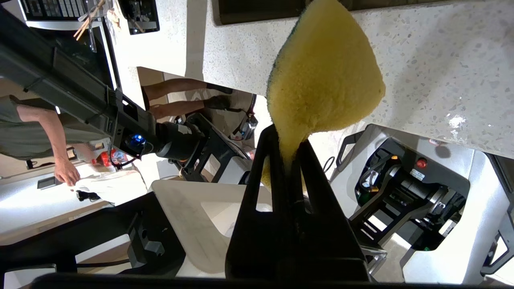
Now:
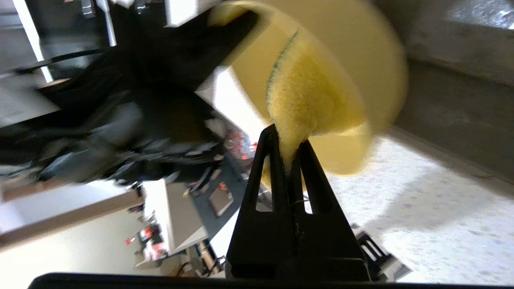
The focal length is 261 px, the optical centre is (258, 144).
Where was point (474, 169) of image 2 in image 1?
[353, 10]
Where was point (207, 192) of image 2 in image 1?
[199, 167]
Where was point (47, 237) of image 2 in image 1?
out of view
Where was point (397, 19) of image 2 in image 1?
out of view
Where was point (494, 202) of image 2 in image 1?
[363, 18]
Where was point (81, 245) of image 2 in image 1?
out of view
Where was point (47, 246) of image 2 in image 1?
out of view
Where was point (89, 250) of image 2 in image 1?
out of view
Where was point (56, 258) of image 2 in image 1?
out of view
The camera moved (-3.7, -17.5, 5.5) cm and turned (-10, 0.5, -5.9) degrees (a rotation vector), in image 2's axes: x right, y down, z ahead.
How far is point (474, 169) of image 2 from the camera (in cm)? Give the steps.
Same point in image 1: (353, 10)
Lens distortion: small
With the camera's turn undone = (353, 10) rotated by (10, -0.5, 5.9) degrees = (378, -41)
Parallax in y = -41 - 169 = -210 px
Pixels from centre = -41 - 144 = -185 px
Depth = (focal length * move down - pixels from centre * move ahead) / parallax = (261 * (-17.5) - (-185) * 5.5) / (-210) = (-4567.5 - (-1017.5)) / (-210) = -3550 / (-210) = 16.9 cm
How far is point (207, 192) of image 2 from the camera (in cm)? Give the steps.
Same point in image 1: (199, 167)
Lens distortion: small
With the camera's turn undone = (199, 167) rotated by (10, -0.5, 5.9) degrees = (197, 115)
Parallax in y = 115 - 192 = -77 px
Pixels from centre = 115 - 144 = -29 px
Depth = (focal length * move down - pixels from centre * move ahead) / parallax = (261 * (-17.5) - (-29) * 5.5) / (-77) = (-4567.5 - (-159.5)) / (-77) = -4408 / (-77) = 57.2 cm
